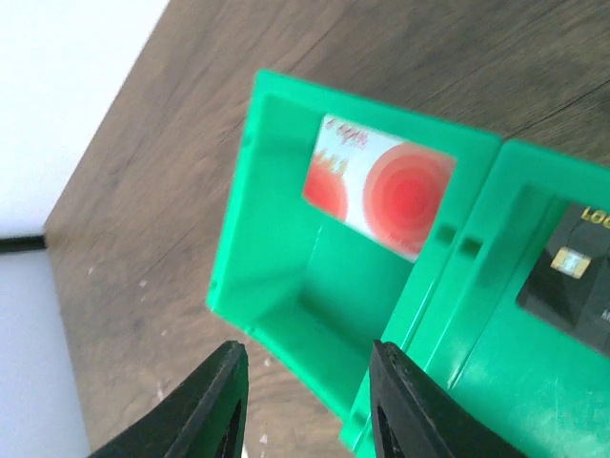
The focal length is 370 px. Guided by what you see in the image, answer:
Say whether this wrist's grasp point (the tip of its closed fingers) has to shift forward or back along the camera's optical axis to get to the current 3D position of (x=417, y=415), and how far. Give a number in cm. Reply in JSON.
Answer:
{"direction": "back", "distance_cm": 3.1}

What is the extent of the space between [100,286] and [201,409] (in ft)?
1.936

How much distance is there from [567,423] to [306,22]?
0.909 ft

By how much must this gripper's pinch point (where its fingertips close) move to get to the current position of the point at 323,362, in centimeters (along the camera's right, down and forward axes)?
(1.2, 5.1, 14.2)

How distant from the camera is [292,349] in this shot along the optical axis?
0.242 metres

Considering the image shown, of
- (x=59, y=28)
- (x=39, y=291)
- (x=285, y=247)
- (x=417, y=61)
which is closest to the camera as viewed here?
(x=417, y=61)

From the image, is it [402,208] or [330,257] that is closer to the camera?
[402,208]

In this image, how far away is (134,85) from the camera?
43.8 centimetres

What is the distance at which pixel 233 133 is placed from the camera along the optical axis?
1.057 ft

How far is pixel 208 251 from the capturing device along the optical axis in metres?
0.364

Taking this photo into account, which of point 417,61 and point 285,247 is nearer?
point 417,61

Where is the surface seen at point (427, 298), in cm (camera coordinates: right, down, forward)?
(4.5, 2.5, 13.3)

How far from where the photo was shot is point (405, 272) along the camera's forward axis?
0.730 feet

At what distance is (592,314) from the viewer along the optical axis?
14.7cm

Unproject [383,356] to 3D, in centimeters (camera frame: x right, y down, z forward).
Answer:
(1.8, 2.9, 8.4)

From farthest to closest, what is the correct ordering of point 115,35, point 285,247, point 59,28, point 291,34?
point 115,35
point 59,28
point 291,34
point 285,247

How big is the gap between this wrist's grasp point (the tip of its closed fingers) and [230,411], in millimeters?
22

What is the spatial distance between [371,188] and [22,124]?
1.627 feet

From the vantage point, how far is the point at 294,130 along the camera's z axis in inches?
7.92

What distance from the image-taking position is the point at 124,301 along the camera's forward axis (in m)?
0.513

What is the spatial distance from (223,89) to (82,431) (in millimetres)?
750

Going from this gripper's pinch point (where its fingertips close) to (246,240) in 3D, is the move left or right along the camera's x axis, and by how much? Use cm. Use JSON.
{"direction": "left", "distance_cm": 3.4}

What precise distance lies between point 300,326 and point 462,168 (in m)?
0.175

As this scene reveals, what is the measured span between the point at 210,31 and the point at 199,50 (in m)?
0.022

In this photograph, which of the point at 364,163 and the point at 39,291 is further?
the point at 39,291

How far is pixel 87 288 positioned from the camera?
2.008 ft

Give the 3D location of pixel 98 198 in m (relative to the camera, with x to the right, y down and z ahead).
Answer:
(-0.302, -0.044, 0.546)
